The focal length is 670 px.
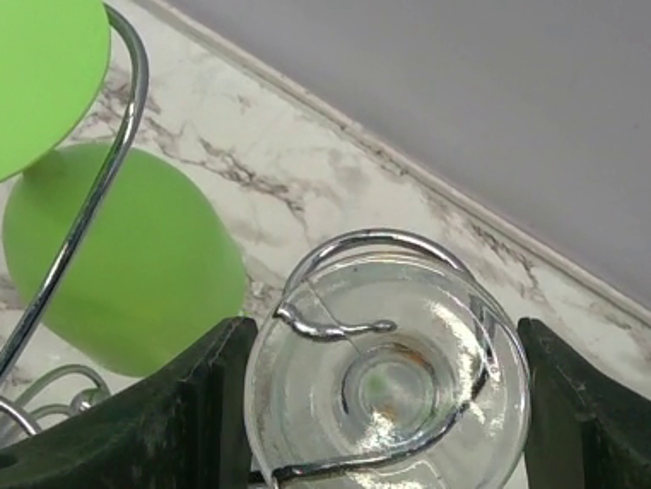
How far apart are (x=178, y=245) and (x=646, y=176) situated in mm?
306

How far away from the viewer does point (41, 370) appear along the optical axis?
0.478 m

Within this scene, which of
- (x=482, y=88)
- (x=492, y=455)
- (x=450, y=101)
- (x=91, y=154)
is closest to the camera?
(x=492, y=455)

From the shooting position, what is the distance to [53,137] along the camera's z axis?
15.9 cm

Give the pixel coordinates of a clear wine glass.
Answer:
[383,388]

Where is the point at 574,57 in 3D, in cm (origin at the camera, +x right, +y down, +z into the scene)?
(14.3, -10.8, 37.0)

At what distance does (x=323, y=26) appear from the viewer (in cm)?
50.2

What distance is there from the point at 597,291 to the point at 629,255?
4.8cm

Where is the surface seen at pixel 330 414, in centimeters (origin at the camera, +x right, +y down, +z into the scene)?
(0.1, 3.2, 12.6)

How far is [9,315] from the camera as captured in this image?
19.34 inches

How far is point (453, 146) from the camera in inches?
20.40

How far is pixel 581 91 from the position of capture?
1.270ft

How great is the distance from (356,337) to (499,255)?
1.390ft

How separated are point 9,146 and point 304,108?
0.428 metres

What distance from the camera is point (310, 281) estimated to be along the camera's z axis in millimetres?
133

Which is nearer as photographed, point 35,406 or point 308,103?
point 35,406

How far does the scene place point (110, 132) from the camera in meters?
0.552
